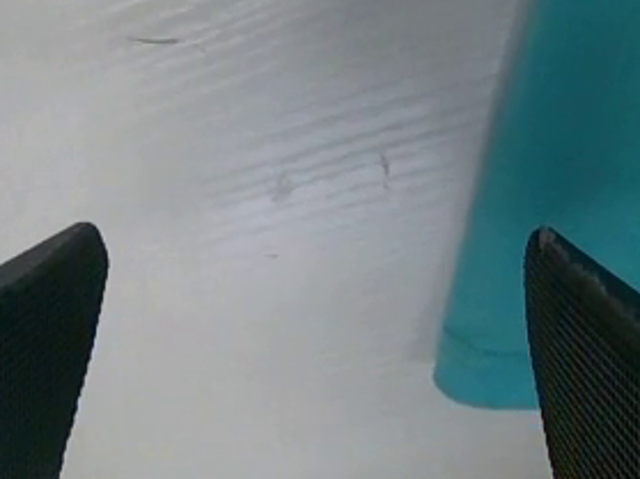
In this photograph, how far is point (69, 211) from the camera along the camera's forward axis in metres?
0.25

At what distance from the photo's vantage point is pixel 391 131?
0.23m

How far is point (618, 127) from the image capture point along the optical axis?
220mm

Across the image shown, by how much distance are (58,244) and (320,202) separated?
0.380ft

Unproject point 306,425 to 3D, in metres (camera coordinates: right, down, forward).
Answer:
(-0.004, 0.056, 0.285)

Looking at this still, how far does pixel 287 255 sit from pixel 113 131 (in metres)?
0.06

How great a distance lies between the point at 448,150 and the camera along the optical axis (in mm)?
233

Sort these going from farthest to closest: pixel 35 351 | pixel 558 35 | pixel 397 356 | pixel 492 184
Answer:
pixel 397 356 > pixel 492 184 > pixel 558 35 > pixel 35 351

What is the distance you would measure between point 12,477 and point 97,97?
0.445 ft

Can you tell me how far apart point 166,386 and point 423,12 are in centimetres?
13.9

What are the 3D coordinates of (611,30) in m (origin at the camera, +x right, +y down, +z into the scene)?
(0.069, -0.049, 0.207)

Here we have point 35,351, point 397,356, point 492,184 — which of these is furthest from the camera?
point 397,356

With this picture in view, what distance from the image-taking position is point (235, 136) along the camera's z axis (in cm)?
23.5

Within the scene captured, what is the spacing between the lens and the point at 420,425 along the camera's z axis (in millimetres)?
282

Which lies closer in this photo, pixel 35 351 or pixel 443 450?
pixel 35 351

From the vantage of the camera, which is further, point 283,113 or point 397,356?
point 397,356

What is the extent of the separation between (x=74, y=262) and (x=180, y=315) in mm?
131

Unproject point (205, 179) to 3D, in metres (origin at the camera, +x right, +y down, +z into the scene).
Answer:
(-0.031, -0.016, 0.243)

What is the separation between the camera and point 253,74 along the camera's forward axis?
226mm

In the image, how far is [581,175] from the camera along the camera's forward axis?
22.7 centimetres

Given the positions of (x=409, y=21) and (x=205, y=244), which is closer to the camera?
(x=409, y=21)

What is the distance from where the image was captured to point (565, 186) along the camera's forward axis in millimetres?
229

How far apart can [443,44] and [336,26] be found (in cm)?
2.7
